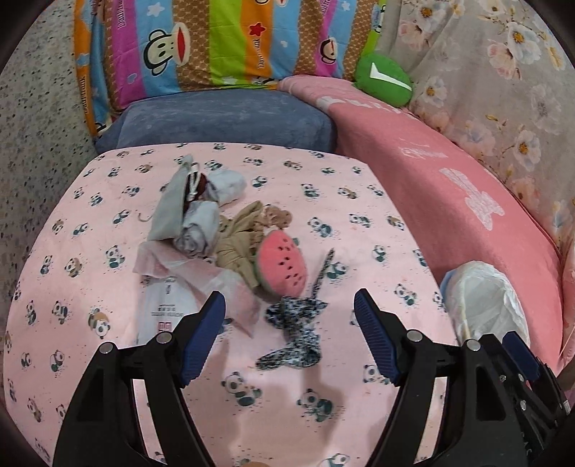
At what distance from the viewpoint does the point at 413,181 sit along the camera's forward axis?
483 millimetres

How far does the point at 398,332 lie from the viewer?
0.076 meters

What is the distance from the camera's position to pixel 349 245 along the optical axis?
0.995 feet

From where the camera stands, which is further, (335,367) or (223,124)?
(223,124)

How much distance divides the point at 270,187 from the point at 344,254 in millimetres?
159

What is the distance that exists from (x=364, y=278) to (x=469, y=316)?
7.86 inches

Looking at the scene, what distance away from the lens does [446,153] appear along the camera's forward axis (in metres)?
0.635

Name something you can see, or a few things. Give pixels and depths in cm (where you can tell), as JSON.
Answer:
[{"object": "pink watermelon plush", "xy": [282, 264], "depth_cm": 20.3}, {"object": "black-and-white patterned fabric strip", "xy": [298, 323], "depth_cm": 18.6}, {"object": "blue cushion", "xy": [222, 119], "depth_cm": 55.6}, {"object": "clear plastic wrapper", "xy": [169, 309]}, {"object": "striped monkey-print cover", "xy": [215, 40]}, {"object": "pink panda-print table", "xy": [90, 359]}]

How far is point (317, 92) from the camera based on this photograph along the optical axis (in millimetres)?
767

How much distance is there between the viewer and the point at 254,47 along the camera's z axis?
66.4 centimetres

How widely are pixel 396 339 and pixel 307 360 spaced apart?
0.133m

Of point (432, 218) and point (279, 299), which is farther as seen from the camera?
point (432, 218)

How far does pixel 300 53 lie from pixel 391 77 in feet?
1.768

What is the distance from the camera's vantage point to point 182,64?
588mm

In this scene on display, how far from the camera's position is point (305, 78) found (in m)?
0.859

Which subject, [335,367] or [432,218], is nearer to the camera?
[335,367]

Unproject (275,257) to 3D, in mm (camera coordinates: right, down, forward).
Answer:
(-12, 22, 200)

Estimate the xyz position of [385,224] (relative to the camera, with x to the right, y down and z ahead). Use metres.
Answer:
(0.164, -0.015, 0.349)
